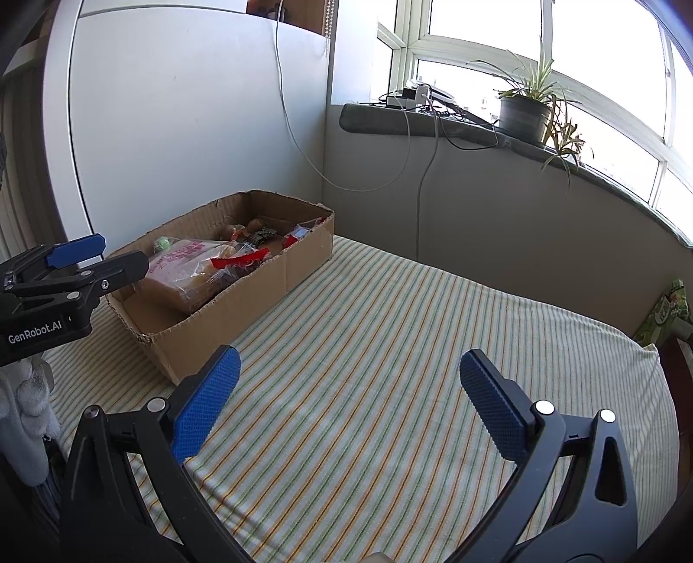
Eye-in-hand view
what depth is the shallow cardboard box at (x=278, y=277) at
A) 14 centimeters
B) 45 centimeters
C) 25 centimeters
Answer: C
what depth is the spot at pixel (x=318, y=163) at
A) 8 centimeters
B) 17 centimeters
C) 35 centimeters
D) 70 centimeters
Answer: D
what depth is the spot at pixel (x=210, y=248) at
A) 51 centimeters
B) 12 centimeters
C) 25 centimeters
Answer: C
what depth is the striped cloth at (x=411, y=346) at
A) 14 centimeters
B) 24 centimeters
C) 8 centimeters
D) 4 centimeters
Answer: B
what depth is the spot at pixel (x=154, y=301) at
A) 17 centimeters
B) 12 centimeters
C) 23 centimeters
D) 9 centimeters
Answer: C
what depth is the potted plant at (x=527, y=111) at
A) 43 centimeters
B) 21 centimeters
Answer: A
